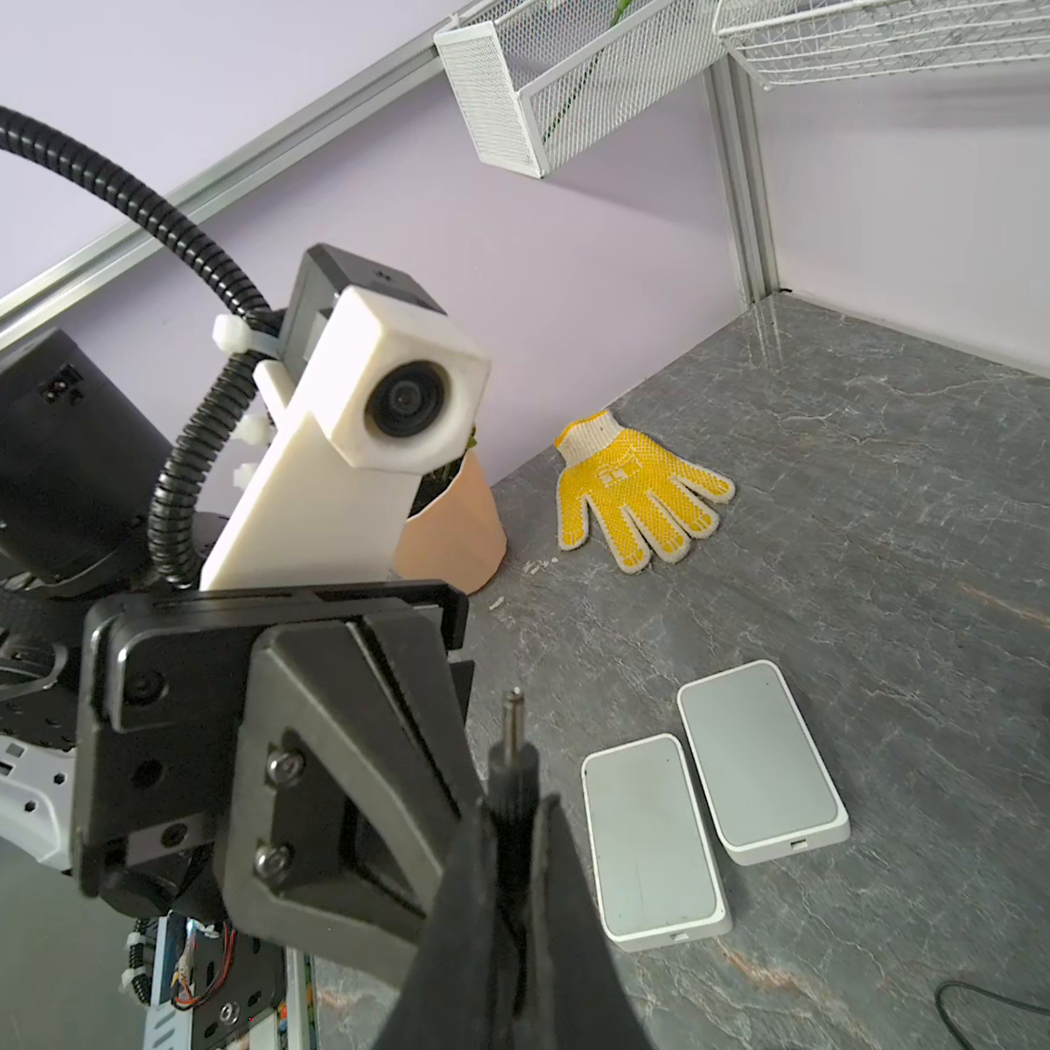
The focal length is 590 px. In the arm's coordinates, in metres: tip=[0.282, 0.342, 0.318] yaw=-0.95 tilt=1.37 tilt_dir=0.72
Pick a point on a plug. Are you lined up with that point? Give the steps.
Plug: pixel (512, 759)
Where the gripper would land if lowered vertically: below the picture
Offset right in the picture: about 0.007 m
Offset up in the picture: about 0.005 m
Picture right, in the arm's axes = (cos(yaw), sin(yaw)) = (cos(-0.95), sin(-0.95)) = (0.582, -0.813)
Picture up, in the arm's axes = (-sin(yaw), cos(yaw)) = (0.813, 0.582)
Move = offset right * picture right + offset up * picture up = 0.007 * (0.582, -0.813) + 0.005 * (0.813, 0.582) = (0.008, -0.003) m
Target = tip + move = (0.282, 0.342) + (0.008, -0.003) = (0.290, 0.339) m
Length of the move = sqrt(0.008^2 + (-0.003)^2) = 0.009 m
Lined up (within 0.02 m)? 0.009 < 0.02, so yes
